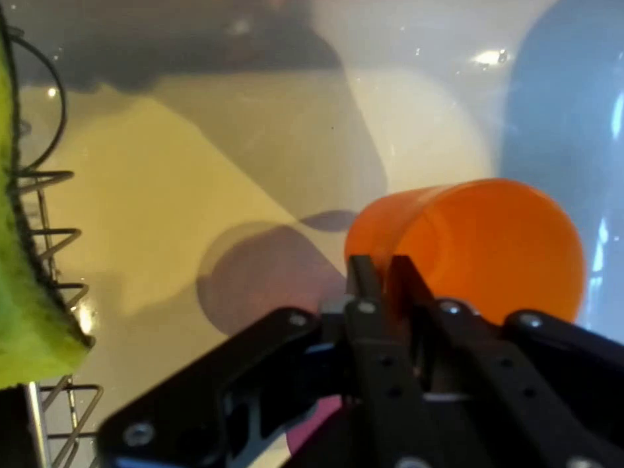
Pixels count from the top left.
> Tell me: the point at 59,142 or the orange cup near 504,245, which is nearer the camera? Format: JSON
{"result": "orange cup near 504,245"}
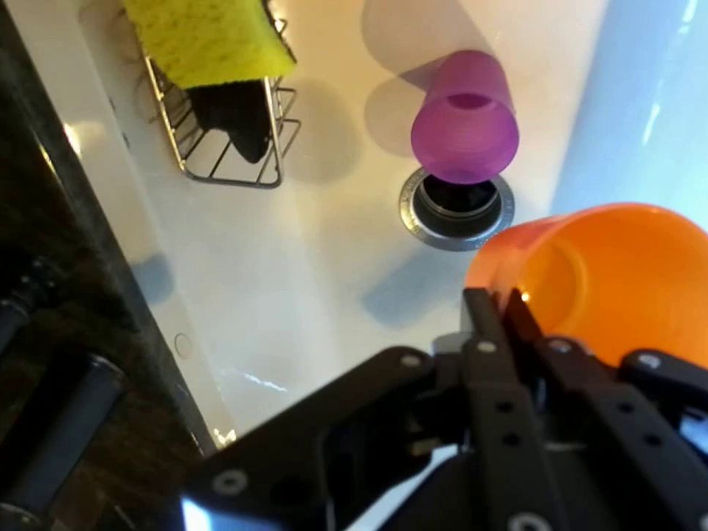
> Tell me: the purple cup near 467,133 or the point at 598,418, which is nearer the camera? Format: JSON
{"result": "point at 598,418"}
